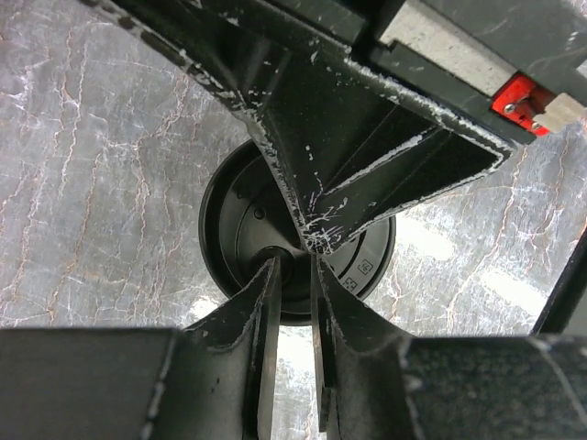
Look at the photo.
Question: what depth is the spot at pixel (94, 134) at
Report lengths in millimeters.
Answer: 229 millimeters

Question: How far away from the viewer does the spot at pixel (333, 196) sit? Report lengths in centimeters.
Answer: 11 centimeters

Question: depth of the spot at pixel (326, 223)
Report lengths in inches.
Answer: 5 inches

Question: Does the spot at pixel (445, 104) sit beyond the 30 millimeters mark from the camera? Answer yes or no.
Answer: yes

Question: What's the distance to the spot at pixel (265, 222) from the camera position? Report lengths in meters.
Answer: 0.15 meters

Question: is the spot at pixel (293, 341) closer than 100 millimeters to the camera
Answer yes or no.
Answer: no

